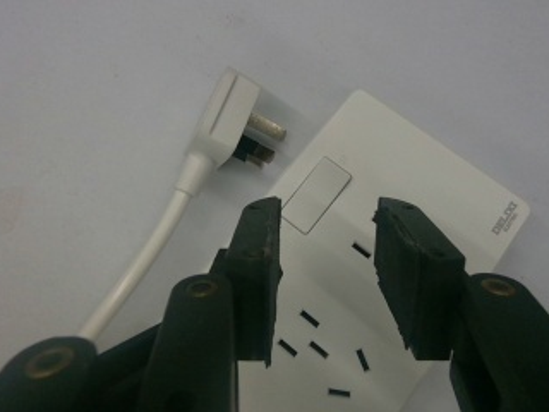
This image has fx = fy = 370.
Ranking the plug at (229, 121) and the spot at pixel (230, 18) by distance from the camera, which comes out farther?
the spot at pixel (230, 18)
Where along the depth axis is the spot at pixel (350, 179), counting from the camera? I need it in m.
0.143m
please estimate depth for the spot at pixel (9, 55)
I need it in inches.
7.9in
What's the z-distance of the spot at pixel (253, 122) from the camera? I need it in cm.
16.4cm
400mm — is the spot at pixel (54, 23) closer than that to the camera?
yes
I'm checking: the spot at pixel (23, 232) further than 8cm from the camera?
yes
